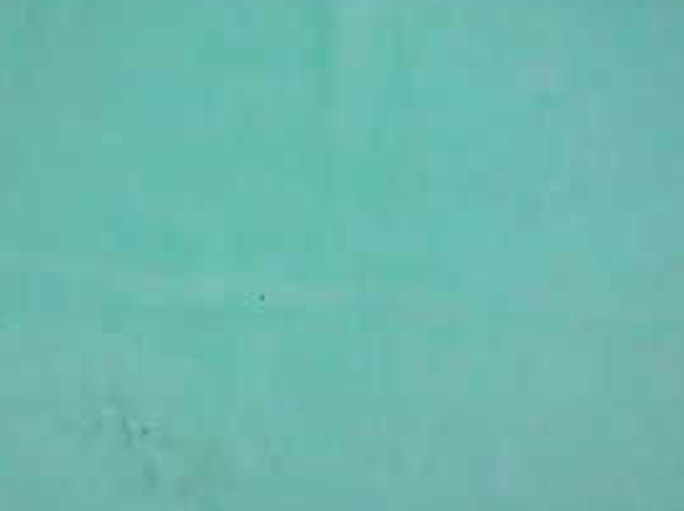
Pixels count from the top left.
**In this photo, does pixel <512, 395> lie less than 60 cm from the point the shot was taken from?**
Yep

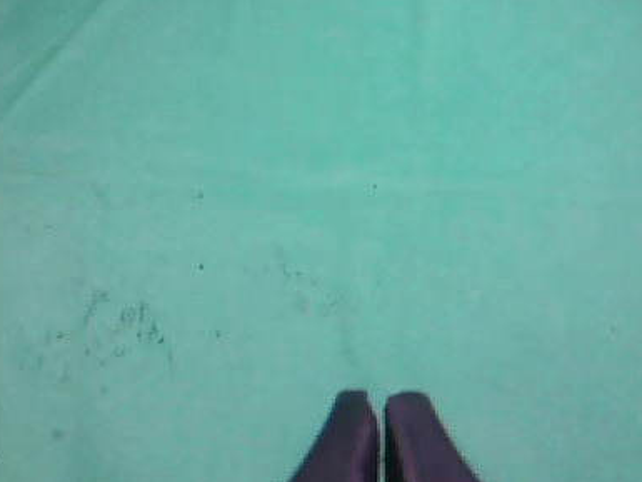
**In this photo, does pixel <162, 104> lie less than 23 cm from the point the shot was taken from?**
Nope

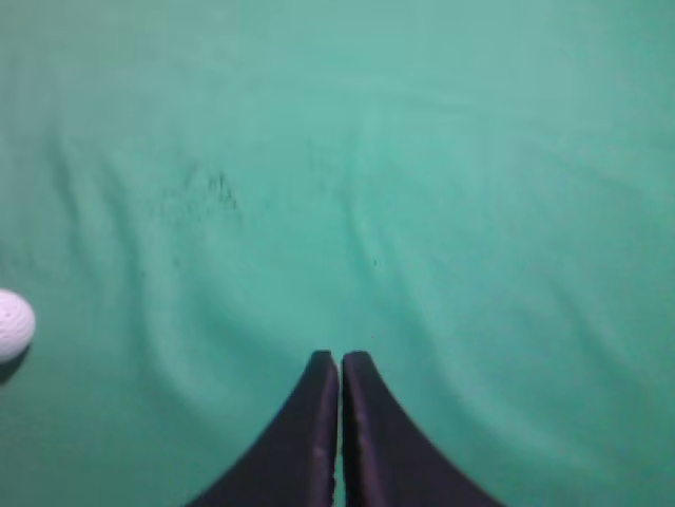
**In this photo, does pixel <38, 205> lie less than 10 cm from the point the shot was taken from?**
Nope

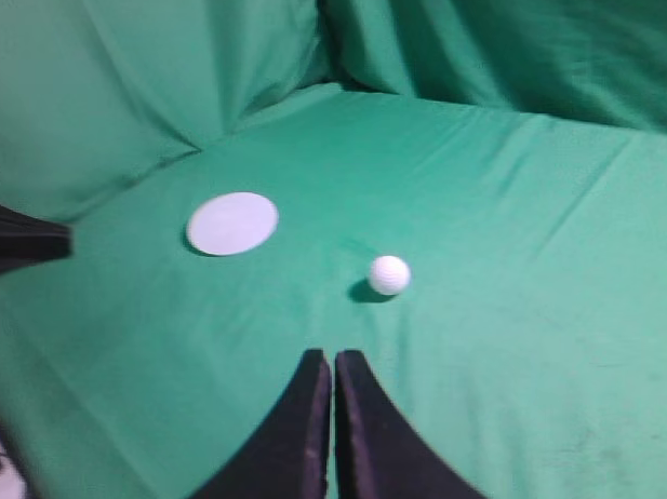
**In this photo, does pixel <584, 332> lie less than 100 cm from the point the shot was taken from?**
Yep

